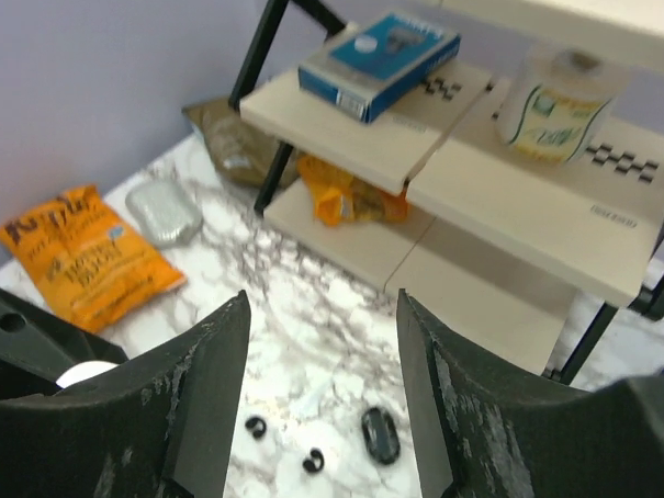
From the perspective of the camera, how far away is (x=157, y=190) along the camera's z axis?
739 millimetres

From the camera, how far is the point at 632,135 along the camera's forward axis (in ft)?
1.61

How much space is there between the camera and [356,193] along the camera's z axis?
638 millimetres

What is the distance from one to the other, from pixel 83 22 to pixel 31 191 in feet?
0.89

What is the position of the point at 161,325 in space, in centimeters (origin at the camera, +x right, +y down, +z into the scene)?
(-24.0, 10.8, 61.1)

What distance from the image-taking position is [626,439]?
3.5cm

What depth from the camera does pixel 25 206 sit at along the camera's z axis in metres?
0.69

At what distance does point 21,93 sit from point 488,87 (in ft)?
2.12

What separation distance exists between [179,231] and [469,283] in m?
0.45

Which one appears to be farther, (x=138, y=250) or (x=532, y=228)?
(x=138, y=250)

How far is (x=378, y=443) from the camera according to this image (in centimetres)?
49.2

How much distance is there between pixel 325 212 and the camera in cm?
63.6

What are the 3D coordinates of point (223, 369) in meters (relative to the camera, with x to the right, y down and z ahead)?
(-0.029, 0.032, 0.114)

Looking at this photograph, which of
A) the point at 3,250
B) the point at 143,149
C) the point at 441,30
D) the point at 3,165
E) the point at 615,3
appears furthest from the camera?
the point at 143,149

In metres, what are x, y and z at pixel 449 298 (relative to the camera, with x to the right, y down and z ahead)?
(0.163, 0.069, 0.597)

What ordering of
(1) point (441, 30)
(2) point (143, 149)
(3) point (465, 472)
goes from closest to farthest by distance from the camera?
(3) point (465, 472) < (1) point (441, 30) < (2) point (143, 149)

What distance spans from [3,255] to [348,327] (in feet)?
1.86

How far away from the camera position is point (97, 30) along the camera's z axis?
2.112ft

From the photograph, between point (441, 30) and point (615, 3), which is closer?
point (615, 3)

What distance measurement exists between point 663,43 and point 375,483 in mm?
480

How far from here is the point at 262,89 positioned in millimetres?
542

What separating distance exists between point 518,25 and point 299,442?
47.7cm
